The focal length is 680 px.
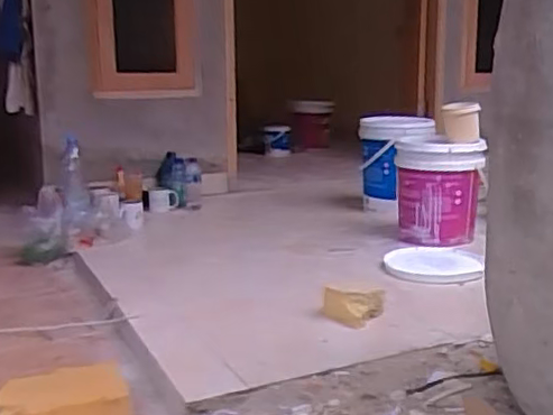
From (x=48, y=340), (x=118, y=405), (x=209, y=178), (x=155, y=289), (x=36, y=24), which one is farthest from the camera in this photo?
(x=209, y=178)

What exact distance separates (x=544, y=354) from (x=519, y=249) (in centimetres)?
15.2

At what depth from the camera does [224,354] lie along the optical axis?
4.585 ft

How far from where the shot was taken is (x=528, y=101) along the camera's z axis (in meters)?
0.912

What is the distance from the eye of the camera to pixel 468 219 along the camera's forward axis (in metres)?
2.034

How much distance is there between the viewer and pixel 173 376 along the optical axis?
135.2 cm

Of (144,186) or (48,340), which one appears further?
(144,186)

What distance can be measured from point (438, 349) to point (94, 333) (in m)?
0.770

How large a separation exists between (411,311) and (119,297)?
730 millimetres

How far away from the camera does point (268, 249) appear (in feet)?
6.824

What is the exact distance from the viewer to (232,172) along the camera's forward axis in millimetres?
2954

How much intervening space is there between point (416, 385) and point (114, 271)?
1.060 meters

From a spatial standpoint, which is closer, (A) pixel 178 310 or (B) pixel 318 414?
(B) pixel 318 414

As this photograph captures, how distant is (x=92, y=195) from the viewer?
2.578 m

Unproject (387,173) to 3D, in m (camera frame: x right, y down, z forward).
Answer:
(0.396, -0.122, 2.400)

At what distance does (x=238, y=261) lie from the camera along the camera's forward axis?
6.485ft

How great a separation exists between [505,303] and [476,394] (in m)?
0.265

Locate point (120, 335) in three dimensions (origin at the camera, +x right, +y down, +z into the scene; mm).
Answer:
(-346, 287, 1547)

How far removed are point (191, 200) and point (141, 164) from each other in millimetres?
235

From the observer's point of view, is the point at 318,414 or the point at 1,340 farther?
the point at 1,340

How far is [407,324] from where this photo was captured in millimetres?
1517

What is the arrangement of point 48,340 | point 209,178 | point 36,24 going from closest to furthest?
1. point 48,340
2. point 36,24
3. point 209,178

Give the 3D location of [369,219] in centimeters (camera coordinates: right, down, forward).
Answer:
(34.0, 4.3, 245.7)
